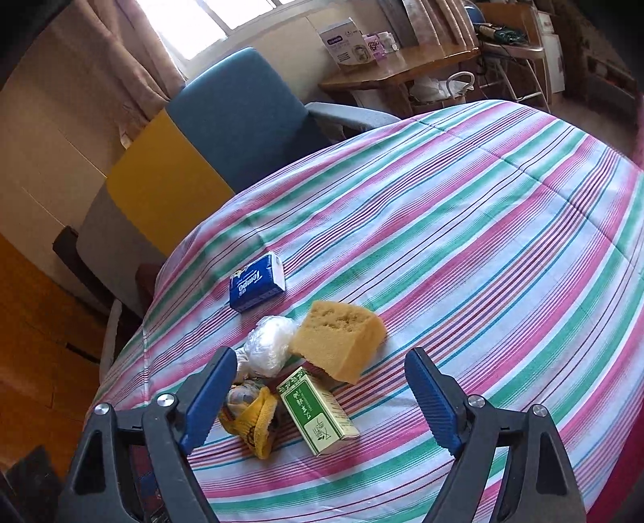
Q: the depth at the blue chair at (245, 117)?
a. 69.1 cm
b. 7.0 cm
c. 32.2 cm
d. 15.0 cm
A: a. 69.1 cm
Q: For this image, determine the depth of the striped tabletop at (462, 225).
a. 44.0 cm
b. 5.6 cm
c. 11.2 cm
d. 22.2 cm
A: d. 22.2 cm
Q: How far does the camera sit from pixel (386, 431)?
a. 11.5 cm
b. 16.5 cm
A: b. 16.5 cm
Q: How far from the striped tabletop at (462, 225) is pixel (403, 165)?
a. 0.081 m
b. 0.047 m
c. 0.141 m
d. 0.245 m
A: c. 0.141 m
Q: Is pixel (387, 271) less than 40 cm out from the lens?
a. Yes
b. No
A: a. Yes
